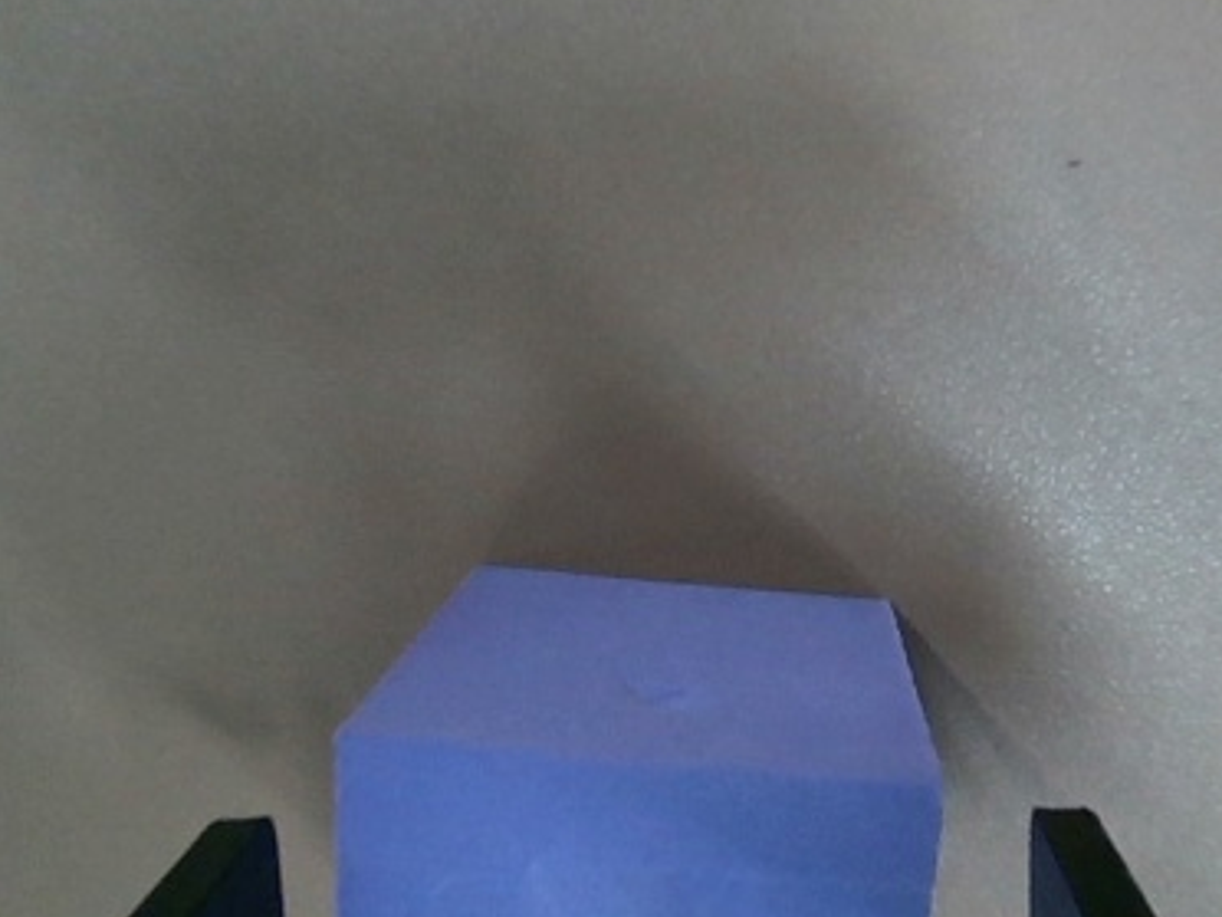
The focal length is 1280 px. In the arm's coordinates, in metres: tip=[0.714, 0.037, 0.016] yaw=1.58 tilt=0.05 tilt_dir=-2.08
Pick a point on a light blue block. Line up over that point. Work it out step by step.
Light blue block: pixel (642, 810)
Spot straight below the gripper: (657, 836)
Offset right in the image ≈ 0.003 m
Offset up in the image ≈ 0.022 m
Image right, in the arm's axes = (cos(yaw), sin(yaw)) = (cos(1.58), sin(1.58)) = (-0.009, 1.000)
Image up, in the arm's axes = (-sin(yaw), cos(yaw)) = (-1.000, -0.009)
Move = offset right · image right + offset up · image up = 0.003 · (-0.009, 1.000) + 0.022 · (-1.000, -0.009) = (-0.022, 0.003) m
New position = tip + move = (0.714, 0.037) + (-0.022, 0.003) = (0.692, 0.040) m
Length of the move = √((-0.022)² + 0.003²) = 0.022 m
Lined up to begin with (within 0.02 m)? 0.022 ≥ 0.02, so no
